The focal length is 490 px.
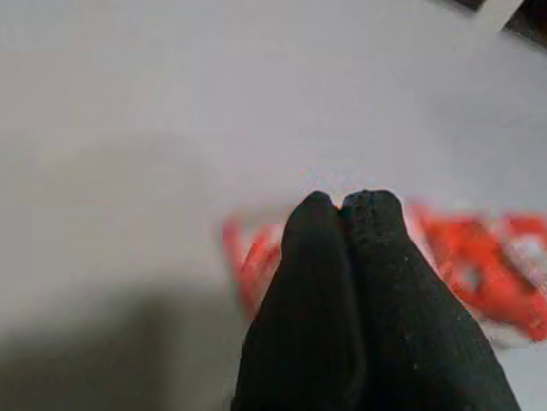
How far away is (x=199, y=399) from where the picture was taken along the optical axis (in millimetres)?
119

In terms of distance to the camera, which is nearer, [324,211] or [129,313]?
[324,211]

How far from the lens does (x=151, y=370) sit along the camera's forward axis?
119mm

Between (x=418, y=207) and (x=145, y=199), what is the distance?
10.8cm

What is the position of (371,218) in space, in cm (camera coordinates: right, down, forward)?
(1.7, 0.2, 8.3)

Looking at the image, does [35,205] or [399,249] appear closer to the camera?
[399,249]

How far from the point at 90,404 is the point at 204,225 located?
0.190 ft

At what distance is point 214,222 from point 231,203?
1.1 centimetres

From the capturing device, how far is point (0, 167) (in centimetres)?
13.8

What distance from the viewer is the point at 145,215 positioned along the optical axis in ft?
0.478

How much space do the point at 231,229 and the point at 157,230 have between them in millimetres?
23

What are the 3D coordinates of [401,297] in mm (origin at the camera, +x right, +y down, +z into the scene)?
(17, 12, 64)

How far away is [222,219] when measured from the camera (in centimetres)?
15.5

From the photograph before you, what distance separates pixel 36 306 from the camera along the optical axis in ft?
0.385

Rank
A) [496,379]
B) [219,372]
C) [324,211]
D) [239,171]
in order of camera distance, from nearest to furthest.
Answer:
[496,379]
[324,211]
[219,372]
[239,171]

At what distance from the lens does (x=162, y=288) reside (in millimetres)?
132

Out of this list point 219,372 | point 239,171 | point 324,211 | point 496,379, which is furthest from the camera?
point 239,171

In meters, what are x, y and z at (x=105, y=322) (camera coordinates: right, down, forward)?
(-0.040, 0.028, 0.121)

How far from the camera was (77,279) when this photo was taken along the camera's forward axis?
125 mm

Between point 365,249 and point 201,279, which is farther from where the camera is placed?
point 201,279

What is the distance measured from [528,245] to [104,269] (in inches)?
6.39

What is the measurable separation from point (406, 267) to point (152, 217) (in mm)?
95

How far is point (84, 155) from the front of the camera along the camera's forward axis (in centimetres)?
15.2
